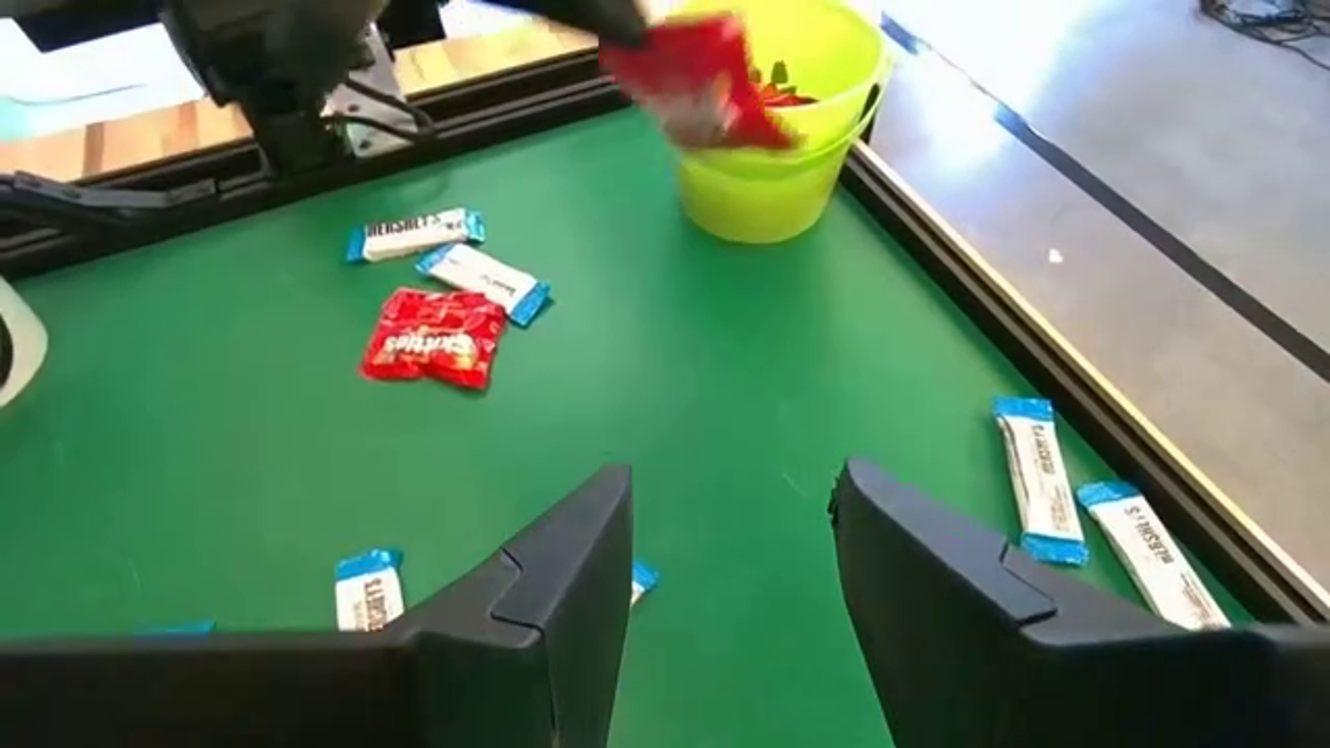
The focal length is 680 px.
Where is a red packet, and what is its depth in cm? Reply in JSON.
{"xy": [441, 329], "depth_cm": 41.9}
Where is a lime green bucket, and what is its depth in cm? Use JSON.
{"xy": [755, 190], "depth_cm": 43.0}
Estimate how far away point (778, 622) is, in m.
0.326
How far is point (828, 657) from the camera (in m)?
0.316
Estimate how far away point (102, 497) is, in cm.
36.6
